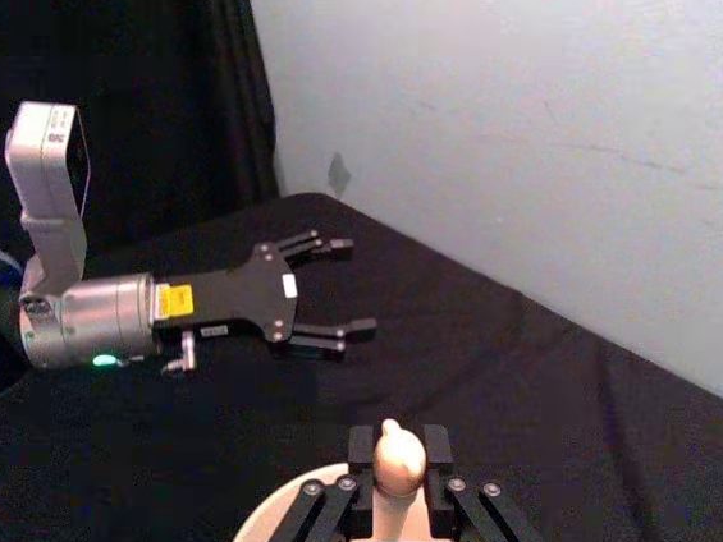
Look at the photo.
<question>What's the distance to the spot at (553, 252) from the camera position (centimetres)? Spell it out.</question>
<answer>Fifty-one centimetres.</answer>
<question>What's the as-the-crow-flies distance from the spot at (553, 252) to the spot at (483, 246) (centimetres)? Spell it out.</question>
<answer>Ten centimetres.</answer>
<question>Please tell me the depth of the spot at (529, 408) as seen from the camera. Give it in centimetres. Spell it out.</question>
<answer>Forty-one centimetres.</answer>
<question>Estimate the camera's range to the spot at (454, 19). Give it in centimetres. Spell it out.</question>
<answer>Fifty-one centimetres.</answer>
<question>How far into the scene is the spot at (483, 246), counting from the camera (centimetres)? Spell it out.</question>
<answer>Fifty-nine centimetres.</answer>
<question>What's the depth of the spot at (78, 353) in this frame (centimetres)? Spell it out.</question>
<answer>Thirty-two centimetres.</answer>
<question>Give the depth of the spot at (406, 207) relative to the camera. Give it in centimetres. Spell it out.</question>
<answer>Sixty-nine centimetres.</answer>
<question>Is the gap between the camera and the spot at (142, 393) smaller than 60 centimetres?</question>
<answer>Yes.</answer>
